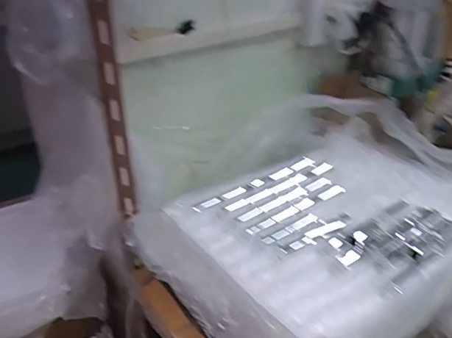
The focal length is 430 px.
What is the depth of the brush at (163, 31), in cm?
60.8
